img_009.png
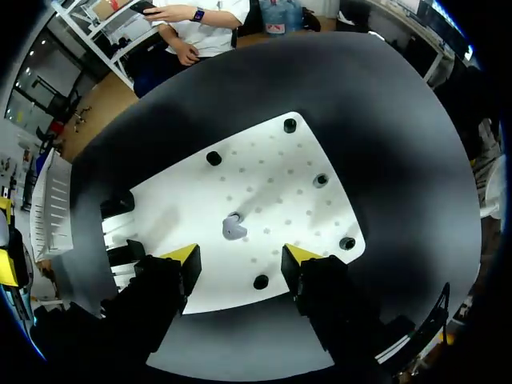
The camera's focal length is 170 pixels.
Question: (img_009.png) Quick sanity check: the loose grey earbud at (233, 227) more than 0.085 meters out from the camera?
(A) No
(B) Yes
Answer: (B)

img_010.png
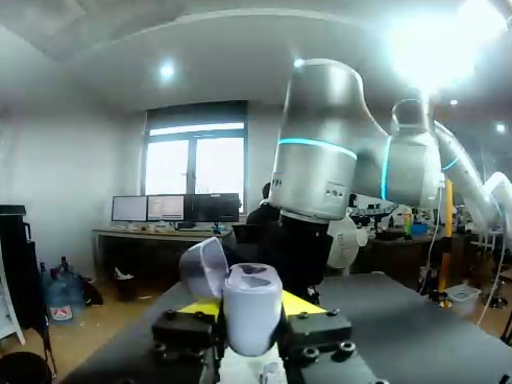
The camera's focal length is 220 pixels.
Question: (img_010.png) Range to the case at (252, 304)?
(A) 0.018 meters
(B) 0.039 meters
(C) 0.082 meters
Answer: (C)

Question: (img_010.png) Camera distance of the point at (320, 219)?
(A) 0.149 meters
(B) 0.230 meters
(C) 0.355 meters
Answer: (B)

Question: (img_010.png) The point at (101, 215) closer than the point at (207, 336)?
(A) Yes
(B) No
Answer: (B)

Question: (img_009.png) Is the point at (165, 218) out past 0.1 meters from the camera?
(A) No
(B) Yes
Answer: (B)

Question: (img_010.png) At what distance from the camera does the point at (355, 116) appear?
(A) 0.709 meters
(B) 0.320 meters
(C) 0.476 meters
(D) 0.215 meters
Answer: (D)

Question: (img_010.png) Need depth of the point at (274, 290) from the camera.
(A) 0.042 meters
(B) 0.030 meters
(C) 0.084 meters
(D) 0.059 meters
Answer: (C)

